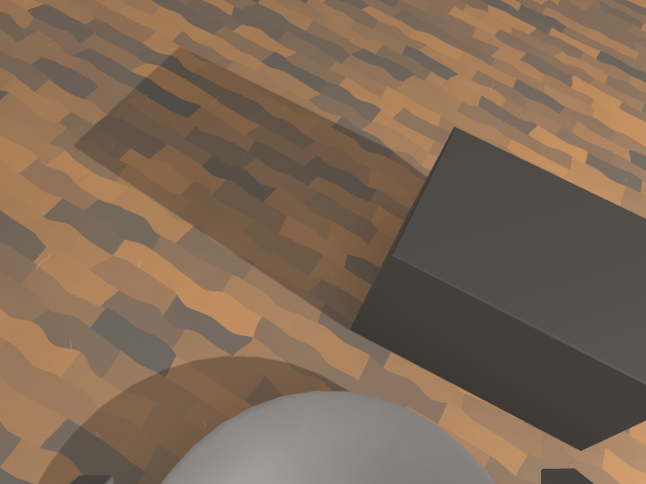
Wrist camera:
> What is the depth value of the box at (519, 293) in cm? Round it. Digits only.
26
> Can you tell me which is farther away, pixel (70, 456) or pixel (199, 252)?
pixel (199, 252)
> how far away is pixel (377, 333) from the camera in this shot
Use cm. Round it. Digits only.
31
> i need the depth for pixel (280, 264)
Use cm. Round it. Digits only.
33
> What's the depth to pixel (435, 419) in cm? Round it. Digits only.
30
